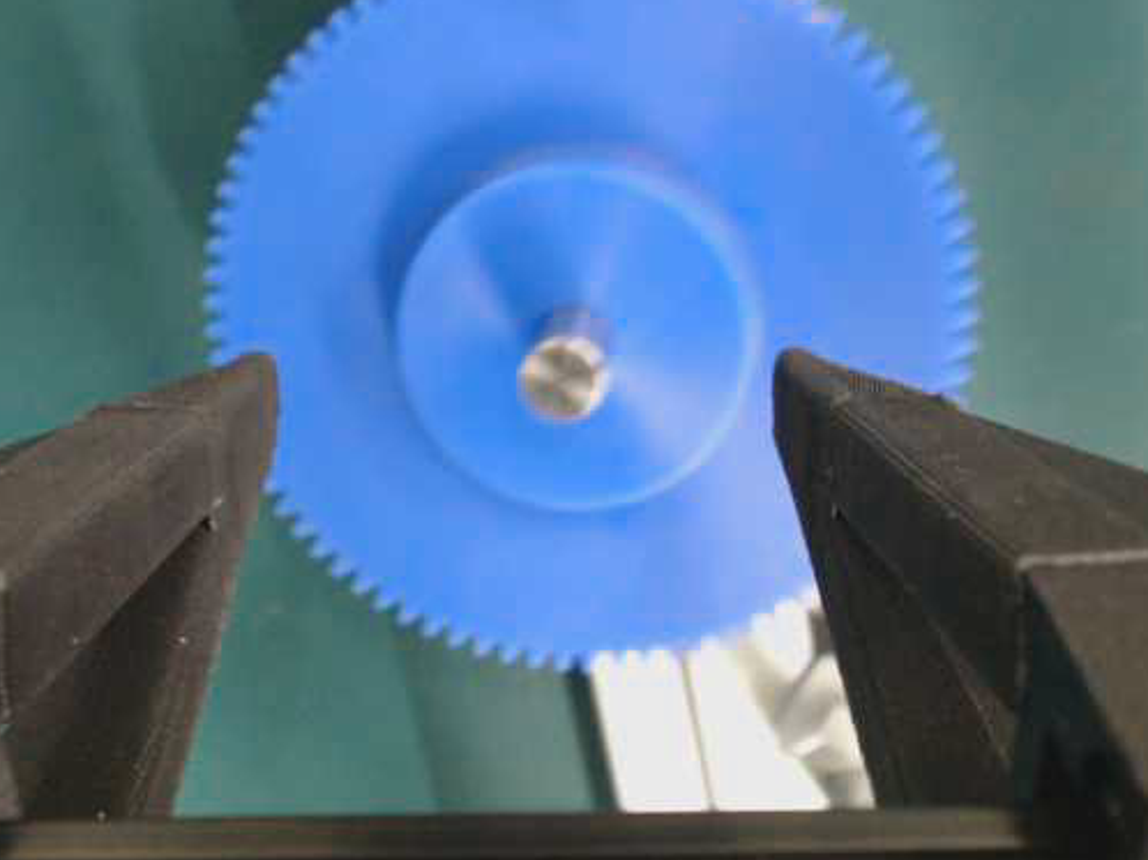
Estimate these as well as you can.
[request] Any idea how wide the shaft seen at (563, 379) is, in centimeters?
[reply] About 1.3 cm
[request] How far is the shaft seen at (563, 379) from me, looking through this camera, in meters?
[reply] About 0.211 m
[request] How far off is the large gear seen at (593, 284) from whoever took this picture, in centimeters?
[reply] About 22.3 cm
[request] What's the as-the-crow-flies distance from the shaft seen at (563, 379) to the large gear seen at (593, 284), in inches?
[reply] About 0.7 in
